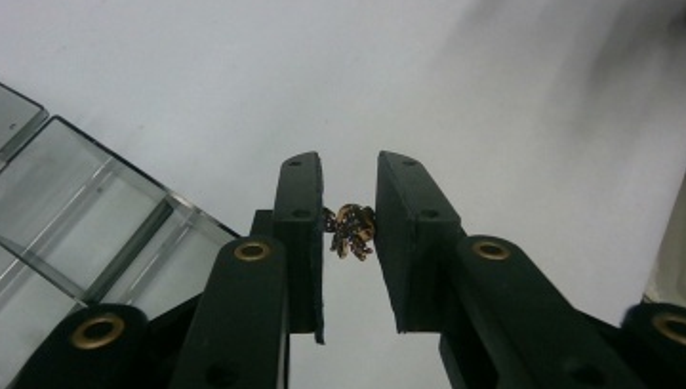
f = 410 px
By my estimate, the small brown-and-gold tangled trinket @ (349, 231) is 4.7in from the camera.
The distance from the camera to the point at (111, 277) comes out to 8.0in.
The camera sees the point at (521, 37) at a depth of 11.6in.
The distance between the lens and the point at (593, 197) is 9.9in.
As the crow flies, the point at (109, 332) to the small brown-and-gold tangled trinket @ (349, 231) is 2.8in.
